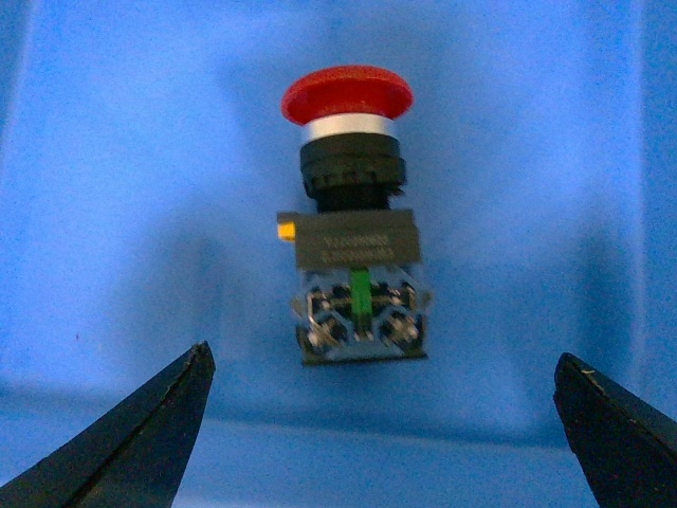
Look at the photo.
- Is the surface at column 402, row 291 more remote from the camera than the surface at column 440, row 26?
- No
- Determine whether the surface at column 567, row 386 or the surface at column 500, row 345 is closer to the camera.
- The surface at column 567, row 386
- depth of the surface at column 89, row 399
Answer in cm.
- ~13.6 cm
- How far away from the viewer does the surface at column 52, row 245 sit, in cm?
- ~14.3 cm
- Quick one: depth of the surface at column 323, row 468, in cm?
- ~12.8 cm
